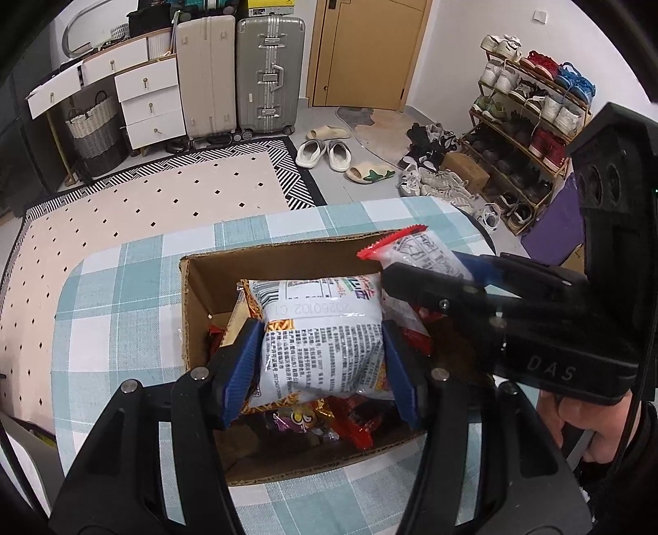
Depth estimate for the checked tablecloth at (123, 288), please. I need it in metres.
0.285
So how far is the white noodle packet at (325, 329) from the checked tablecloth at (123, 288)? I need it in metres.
0.336
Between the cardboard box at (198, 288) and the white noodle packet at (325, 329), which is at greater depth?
cardboard box
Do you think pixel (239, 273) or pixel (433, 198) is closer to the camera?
pixel (239, 273)
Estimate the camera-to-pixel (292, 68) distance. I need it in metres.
1.190
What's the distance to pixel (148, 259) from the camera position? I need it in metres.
0.321
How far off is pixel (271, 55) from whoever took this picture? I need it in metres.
1.093
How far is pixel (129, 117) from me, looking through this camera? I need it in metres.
1.052
